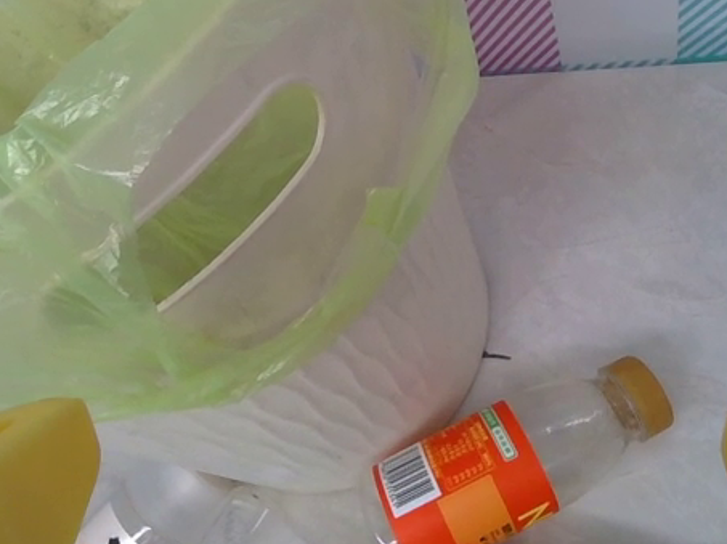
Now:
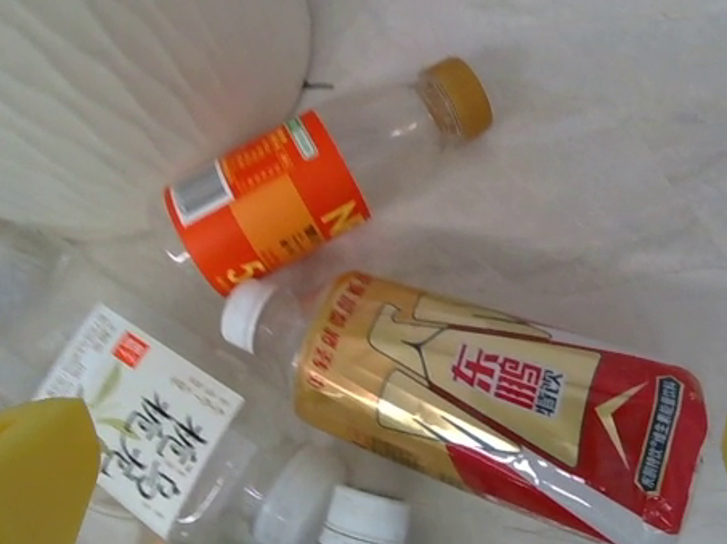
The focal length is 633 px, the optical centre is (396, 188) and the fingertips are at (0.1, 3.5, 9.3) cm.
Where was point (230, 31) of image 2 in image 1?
[437, 341]
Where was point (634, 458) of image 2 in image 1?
out of view
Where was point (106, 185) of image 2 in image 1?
[322, 467]
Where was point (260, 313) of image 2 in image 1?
out of view
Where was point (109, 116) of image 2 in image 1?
[341, 427]
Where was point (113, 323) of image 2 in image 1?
out of view
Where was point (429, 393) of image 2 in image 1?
out of view
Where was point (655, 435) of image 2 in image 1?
out of view
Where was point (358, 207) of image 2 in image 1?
[551, 506]
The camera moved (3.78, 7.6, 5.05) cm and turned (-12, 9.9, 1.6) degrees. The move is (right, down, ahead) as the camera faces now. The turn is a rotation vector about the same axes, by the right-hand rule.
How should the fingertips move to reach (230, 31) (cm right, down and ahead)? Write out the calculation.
Same point in image 1: (437, 341)
Lens distortion: small
Without the rotation = (437, 341) rotated by (12, -9.9, -1.6) degrees = (330, 206)
Shift in y = 206 - 31 = 175 px
Pixels from centre = 206 - 188 = 18 px
Depth = (focal length * move down - pixels from centre * move ahead) / shift = (633 * 7.6 - 18 * 5.05) / 175 = (4810.8 - 90.9) / 175 = 4719.9 / 175 = 27.0 cm
Right of the camera = (x - centre x) * depth / focal length = (230 - 396) * 27.0 / 633 = -7.1 cm
Down from the camera = (y - centre y) * depth / focal length = (31 - 188) * 27.0 / 633 = -6.7 cm
From the fingertips = (right, down, depth) - fingertips = (-7.1, -6.7, 27.0) - (0.1, 3.5, 9.3) = (-7.2, -10.2, 17.7) cm
If I closed now, would that point be between the fingertips? no
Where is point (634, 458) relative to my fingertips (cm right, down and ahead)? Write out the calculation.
Same point in image 1: out of view, so can't triangulate
Depth ≈ 19.5 cm
Right of the camera = (x - centre x) * depth / focal length = (634 - 396) * 19.5 / 633 = 7.3 cm
Down from the camera = (y - centre y) * depth / focal length = (458 - 188) * 19.5 / 633 = 8.3 cm
From the fingertips = (right, down, depth) - fingertips = (7.3, 8.3, 19.5) - (0.1, 3.5, 9.3) = (7.2, 4.8, 10.2) cm
If I closed now, would that point be between the fingertips? no
